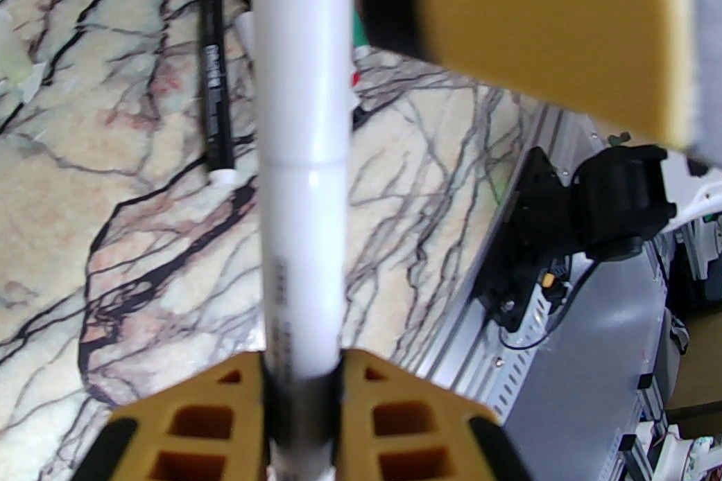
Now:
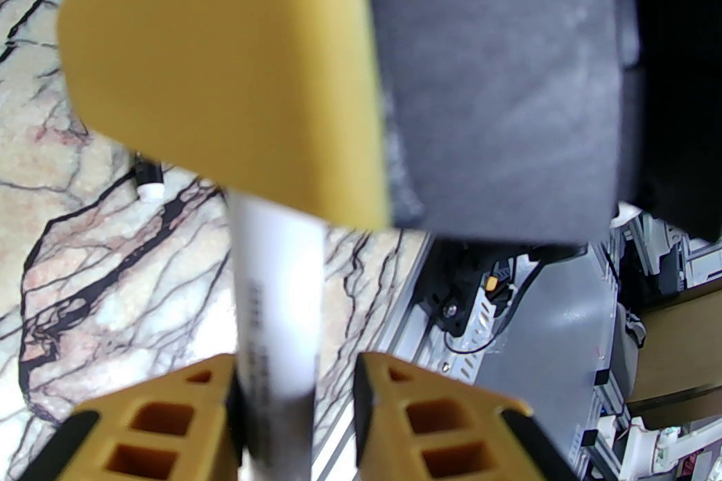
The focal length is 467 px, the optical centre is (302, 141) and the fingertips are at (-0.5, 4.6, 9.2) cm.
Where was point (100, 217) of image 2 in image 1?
[169, 201]
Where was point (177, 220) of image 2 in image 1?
[247, 206]
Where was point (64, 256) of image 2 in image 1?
[131, 239]
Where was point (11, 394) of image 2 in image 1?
[68, 374]
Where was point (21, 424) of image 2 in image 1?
[76, 405]
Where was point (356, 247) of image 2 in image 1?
[421, 238]
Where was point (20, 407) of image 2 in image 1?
[77, 388]
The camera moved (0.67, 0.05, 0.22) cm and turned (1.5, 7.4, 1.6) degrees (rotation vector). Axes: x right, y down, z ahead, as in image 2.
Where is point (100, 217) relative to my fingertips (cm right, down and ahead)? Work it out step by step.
Same point in image 1: (169, 201)
Lens distortion: small
With the camera's turn undone = (169, 201) rotated by (-1.5, -7.4, -1.6) degrees = (102, 221)
Disparity in y = 221 - 217 = 4 px, too small to triangulate
Estimated depth ≈ 22.2 cm
Right of the camera ≈ -10.5 cm
Down from the camera ≈ 3.9 cm
Offset = (right, down, depth) - fingertips = (-10.5, 3.9, 22.2) - (-0.5, 4.6, 9.2) = (-10.0, -0.7, 13.0) cm
Between the fingers? no
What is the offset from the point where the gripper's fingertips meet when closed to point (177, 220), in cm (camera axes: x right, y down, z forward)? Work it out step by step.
Same point in image 1: (247, 206)
Lens distortion: small
With the camera's turn undone = (247, 206) rotated by (-1.5, -7.4, -1.6) degrees = (186, 223)
Disparity in x = 186 - 177 = 9 px, too small to triangulate
Estimated depth ≈ 25.0 cm
Right of the camera ≈ -6.9 cm
Down from the camera ≈ 4.4 cm
Offset = (right, down, depth) - fingertips = (-6.9, 4.4, 25.0) - (-0.5, 4.6, 9.2) = (-6.4, -0.2, 15.8) cm
Between the fingers? no
